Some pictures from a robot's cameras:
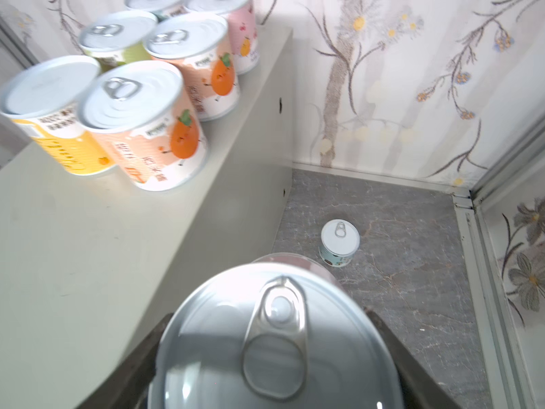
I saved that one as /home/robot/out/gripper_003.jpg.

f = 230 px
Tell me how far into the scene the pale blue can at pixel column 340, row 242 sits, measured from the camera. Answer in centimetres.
about 46.6 centimeters

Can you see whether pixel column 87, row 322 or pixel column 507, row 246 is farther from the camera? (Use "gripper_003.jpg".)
pixel column 507, row 246

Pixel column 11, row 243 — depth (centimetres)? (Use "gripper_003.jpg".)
about 17.6 centimeters

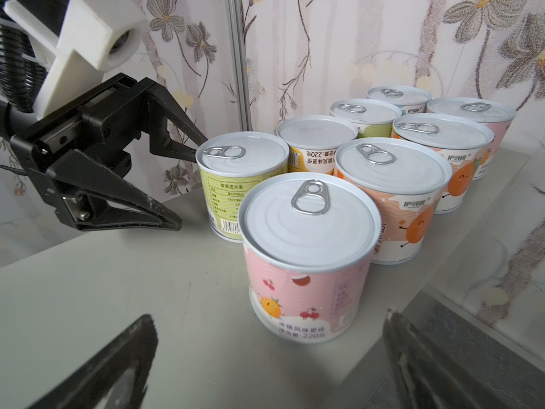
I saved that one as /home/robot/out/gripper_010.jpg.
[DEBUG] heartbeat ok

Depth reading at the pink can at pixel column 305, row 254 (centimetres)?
about 10.8 centimeters

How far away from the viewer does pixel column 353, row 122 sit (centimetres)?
about 23.2 centimeters

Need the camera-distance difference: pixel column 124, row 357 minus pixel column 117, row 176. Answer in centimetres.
about -7.4 centimeters

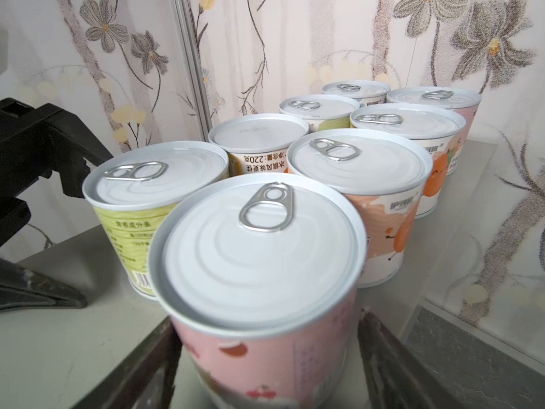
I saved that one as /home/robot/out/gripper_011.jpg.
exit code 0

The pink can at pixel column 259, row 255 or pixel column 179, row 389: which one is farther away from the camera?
pixel column 179, row 389

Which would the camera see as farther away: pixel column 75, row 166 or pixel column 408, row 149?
pixel column 75, row 166

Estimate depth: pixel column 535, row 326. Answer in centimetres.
about 41.6 centimeters

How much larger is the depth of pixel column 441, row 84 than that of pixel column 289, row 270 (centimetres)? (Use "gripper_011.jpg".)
about 29.1 centimeters

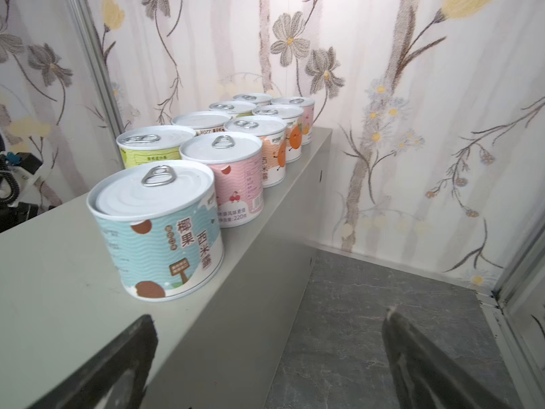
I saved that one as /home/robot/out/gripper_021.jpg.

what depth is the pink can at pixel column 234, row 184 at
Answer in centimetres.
about 19.4 centimeters

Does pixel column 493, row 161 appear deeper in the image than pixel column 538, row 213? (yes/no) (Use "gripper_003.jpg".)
yes

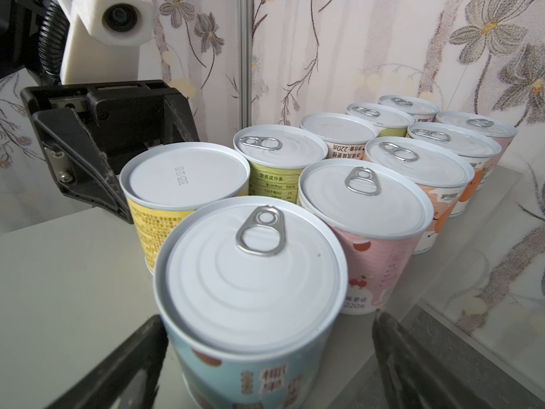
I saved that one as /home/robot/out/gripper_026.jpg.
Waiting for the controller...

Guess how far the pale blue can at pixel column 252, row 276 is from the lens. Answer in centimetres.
about 8.9 centimeters

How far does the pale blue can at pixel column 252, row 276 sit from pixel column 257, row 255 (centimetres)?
about 1.0 centimeters

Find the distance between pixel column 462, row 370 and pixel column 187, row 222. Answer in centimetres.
about 60.3 centimeters

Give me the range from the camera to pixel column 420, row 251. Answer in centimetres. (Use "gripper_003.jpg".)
about 50.6 centimeters

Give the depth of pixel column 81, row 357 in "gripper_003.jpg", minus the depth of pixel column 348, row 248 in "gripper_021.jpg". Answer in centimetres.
-59.0 centimeters

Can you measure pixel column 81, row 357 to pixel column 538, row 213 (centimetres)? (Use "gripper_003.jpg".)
about 69.7 centimeters

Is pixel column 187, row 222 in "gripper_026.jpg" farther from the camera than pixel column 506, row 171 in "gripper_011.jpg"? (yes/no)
no

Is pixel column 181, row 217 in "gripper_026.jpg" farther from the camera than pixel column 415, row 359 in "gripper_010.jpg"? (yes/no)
yes

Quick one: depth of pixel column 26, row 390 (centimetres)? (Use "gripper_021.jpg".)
about 11.2 centimeters

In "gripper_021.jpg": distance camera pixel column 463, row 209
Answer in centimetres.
about 56.6 centimeters

